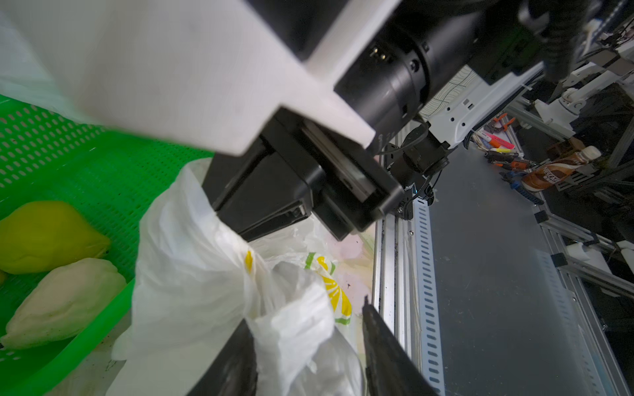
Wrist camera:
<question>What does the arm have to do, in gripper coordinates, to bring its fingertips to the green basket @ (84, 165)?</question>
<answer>13.2 in left, then 1.0 in down, then 9.7 in forward</answer>
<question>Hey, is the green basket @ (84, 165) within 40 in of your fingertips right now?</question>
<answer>Yes</answer>
